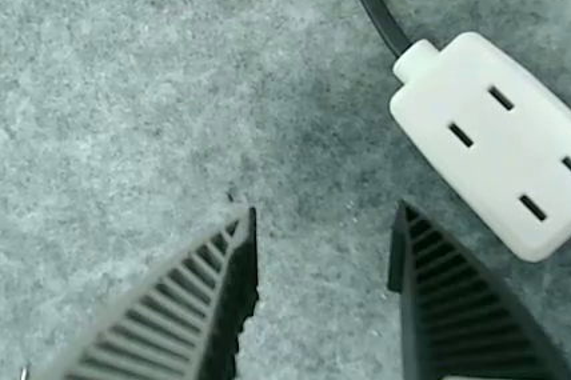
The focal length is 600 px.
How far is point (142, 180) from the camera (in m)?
0.17
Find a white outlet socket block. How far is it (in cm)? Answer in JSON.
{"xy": [536, 174], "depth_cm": 12.8}
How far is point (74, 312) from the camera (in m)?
0.17
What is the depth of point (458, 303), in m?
0.10
